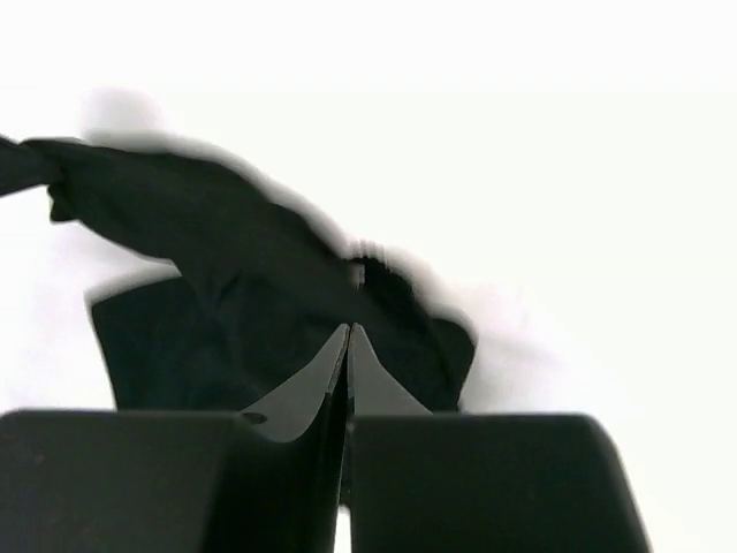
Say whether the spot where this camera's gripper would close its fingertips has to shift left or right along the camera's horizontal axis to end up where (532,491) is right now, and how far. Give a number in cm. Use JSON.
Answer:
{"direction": "right", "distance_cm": 1.7}

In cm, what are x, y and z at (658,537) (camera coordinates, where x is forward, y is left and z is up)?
(32.2, -20.9, -18.3)

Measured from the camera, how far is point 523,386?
329 mm

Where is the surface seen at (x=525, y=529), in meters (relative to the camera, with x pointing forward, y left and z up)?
(0.029, -0.010, -0.016)

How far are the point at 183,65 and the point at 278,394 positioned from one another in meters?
0.362

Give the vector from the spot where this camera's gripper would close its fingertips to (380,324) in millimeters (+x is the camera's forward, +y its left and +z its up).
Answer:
(175, -15, -13)

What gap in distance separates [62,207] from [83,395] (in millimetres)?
216

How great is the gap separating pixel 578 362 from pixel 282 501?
1.004ft

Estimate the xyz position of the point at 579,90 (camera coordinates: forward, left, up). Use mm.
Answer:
(283, -134, 122)

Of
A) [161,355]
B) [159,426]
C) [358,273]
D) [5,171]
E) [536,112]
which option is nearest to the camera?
[159,426]

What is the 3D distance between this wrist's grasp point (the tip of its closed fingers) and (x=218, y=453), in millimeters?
117

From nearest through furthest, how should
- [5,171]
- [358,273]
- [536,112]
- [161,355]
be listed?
[5,171] → [536,112] → [358,273] → [161,355]

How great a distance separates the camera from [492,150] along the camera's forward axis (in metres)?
0.305

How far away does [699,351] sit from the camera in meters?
0.291

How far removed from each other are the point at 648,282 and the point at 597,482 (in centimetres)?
31.0

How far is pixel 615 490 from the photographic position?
1.21 inches

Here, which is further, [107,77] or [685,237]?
[107,77]

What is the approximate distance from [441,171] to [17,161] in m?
0.260

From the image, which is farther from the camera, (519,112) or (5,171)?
(519,112)

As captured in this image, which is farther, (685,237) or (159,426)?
(685,237)

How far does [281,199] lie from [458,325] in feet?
0.553

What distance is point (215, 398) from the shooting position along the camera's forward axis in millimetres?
386

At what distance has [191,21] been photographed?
13.87 inches

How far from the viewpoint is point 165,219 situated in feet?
1.176

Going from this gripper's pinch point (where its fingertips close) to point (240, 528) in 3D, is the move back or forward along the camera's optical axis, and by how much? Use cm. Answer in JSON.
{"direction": "back", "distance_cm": 11.2}

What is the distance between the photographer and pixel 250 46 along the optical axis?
342 mm

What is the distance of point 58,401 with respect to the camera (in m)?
0.481
